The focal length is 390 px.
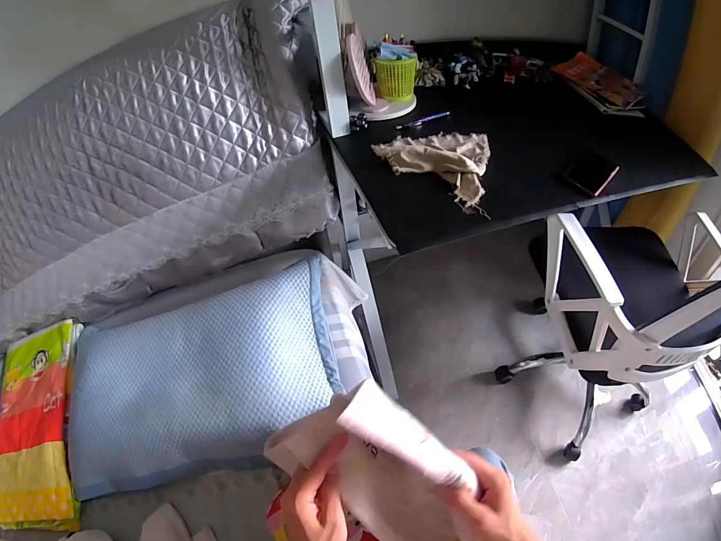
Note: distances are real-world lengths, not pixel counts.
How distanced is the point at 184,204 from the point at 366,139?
405mm

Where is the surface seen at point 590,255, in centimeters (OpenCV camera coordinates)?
(44.9, -4.4, 65.9)

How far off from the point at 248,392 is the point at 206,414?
0.09m

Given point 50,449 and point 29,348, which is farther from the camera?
point 29,348

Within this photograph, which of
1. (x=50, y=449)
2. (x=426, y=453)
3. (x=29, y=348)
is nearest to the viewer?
(x=426, y=453)

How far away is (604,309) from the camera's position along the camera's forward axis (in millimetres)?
636

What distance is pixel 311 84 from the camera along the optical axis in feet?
2.61

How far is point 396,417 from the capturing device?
1.126 ft

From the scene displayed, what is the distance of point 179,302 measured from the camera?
910 mm

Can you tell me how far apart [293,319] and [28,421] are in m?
0.77

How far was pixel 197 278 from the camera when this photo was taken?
905 mm

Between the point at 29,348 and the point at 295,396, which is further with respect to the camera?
the point at 29,348

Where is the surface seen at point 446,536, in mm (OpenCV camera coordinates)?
(111, 320, 382)

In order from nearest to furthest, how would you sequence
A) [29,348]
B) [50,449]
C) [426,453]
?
[426,453] → [50,449] → [29,348]

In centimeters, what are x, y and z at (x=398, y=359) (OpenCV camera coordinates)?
(13.0, 29.8, 127.9)

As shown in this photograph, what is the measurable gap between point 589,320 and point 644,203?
709 millimetres

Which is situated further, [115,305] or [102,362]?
[115,305]

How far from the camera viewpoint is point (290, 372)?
70.7cm

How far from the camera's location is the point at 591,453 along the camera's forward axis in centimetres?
94.4

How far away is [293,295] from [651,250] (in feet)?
3.56

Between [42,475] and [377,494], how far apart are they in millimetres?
788

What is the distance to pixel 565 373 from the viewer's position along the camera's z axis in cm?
113.5

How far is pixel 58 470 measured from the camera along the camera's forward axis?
57.4cm
